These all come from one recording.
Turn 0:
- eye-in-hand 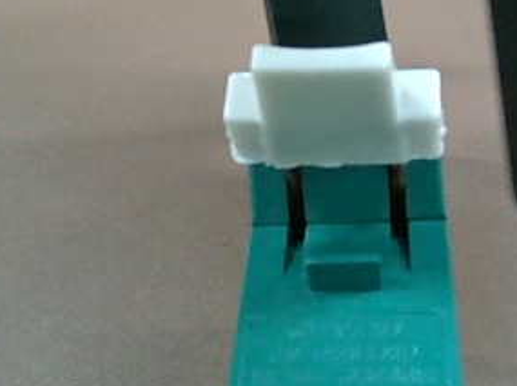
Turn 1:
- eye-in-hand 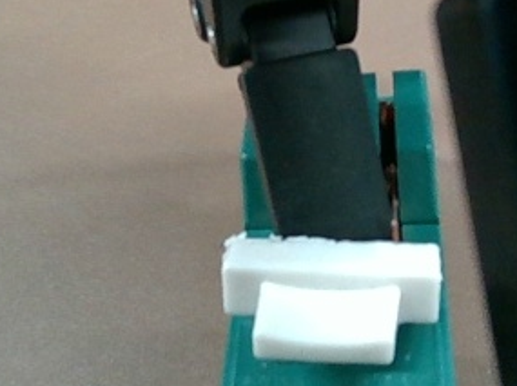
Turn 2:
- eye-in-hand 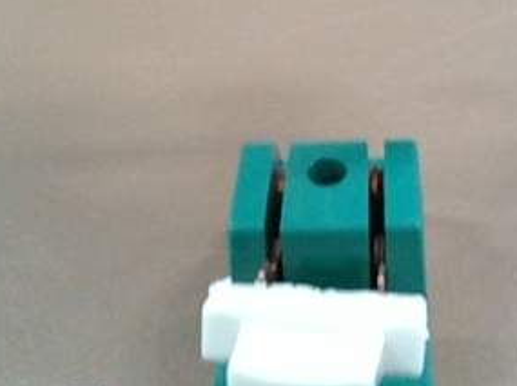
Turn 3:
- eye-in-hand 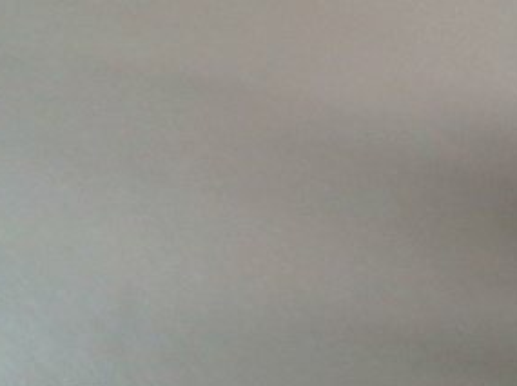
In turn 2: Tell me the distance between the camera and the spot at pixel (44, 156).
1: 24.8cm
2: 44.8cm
1
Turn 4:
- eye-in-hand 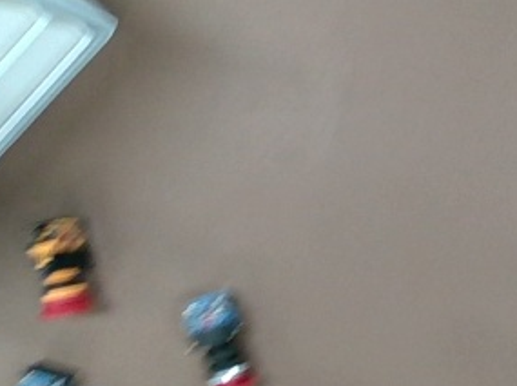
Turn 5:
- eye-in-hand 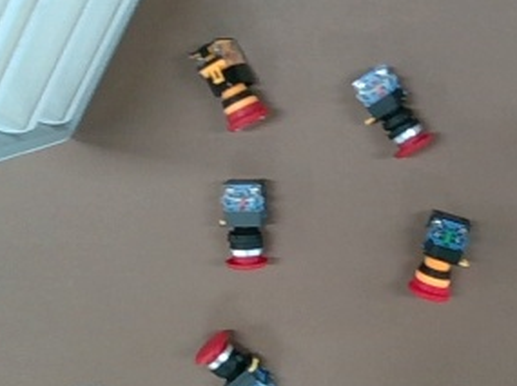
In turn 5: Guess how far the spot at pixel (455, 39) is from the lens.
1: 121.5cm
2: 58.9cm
2
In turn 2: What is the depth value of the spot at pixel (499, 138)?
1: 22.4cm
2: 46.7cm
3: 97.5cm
1
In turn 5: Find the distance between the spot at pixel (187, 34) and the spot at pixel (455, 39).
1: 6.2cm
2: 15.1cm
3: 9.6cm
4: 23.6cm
4
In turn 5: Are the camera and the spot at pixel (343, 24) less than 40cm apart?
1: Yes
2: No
2
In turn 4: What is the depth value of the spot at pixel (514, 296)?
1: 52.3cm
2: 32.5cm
1
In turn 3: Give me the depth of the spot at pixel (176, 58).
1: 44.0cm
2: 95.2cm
1
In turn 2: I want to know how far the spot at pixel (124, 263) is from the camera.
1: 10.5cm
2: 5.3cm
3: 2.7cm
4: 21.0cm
4
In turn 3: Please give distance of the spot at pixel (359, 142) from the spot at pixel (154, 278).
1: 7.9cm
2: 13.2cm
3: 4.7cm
2
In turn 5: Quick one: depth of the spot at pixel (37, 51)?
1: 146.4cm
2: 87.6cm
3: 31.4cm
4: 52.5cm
4
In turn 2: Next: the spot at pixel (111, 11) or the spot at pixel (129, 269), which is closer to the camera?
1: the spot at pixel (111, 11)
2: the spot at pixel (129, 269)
2
